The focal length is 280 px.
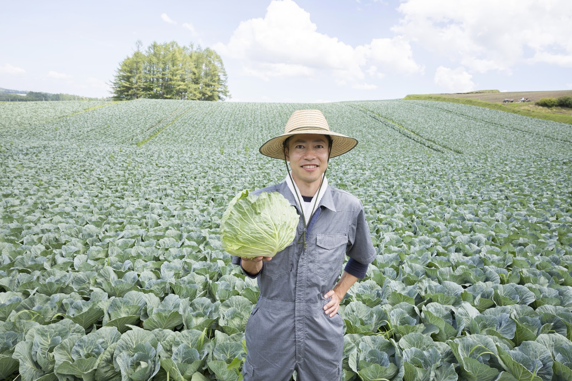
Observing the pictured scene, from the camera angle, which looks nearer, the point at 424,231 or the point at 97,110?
the point at 424,231

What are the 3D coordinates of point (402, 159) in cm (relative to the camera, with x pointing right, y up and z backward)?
(671, 177, -1631)

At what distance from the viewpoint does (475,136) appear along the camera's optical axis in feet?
79.6

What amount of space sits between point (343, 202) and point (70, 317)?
2920 mm

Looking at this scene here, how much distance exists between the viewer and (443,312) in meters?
2.88

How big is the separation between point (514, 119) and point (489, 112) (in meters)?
4.83

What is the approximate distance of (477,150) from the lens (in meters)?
19.6

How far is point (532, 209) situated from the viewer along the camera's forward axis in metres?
7.12

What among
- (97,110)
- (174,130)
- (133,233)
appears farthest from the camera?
(97,110)

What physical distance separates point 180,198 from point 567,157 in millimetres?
21134

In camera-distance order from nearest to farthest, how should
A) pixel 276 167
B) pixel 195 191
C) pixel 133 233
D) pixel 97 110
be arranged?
pixel 133 233 < pixel 195 191 < pixel 276 167 < pixel 97 110

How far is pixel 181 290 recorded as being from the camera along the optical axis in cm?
326

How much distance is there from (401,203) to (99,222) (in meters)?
6.95

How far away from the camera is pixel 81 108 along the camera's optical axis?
3541 cm

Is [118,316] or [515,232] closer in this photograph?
[118,316]

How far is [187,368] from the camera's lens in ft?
7.50

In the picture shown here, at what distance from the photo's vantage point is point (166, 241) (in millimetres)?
4598

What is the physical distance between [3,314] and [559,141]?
31.7 m

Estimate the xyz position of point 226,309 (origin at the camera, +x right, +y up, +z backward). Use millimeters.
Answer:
(-621, -1252, -2961)

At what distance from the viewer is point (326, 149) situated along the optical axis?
1819 mm

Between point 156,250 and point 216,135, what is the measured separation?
23.2 metres

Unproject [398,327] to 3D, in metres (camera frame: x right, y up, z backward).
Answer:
(1.08, -1.32, -2.70)

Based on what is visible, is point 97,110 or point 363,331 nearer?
point 363,331
